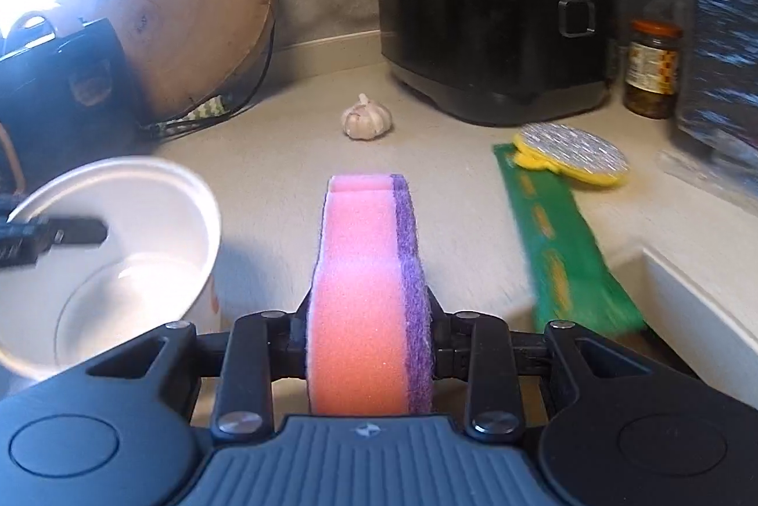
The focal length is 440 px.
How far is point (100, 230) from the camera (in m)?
0.232
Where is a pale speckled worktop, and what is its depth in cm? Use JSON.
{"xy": [271, 148], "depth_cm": 47.7}
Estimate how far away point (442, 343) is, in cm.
9.3
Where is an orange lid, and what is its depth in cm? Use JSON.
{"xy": [656, 29], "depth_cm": 40.1}
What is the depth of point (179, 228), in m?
0.239
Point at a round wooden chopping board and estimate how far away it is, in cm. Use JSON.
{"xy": [190, 2], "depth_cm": 52.2}
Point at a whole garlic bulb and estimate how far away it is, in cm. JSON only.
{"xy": [367, 117], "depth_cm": 44.8}
